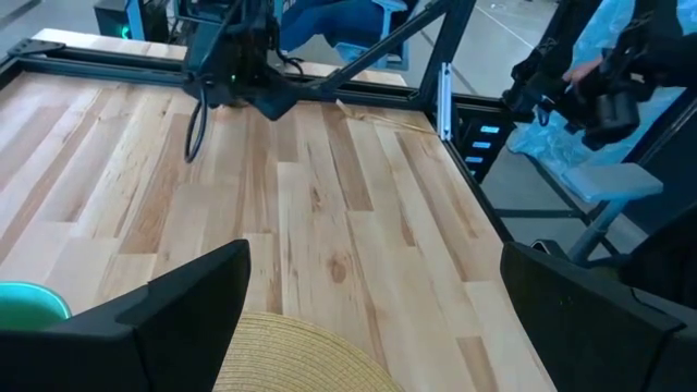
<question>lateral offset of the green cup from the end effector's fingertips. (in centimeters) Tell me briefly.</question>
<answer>Something like 21.0 cm to the left.</answer>
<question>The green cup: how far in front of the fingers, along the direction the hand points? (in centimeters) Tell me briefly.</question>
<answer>Roughly 8.7 cm.</answer>
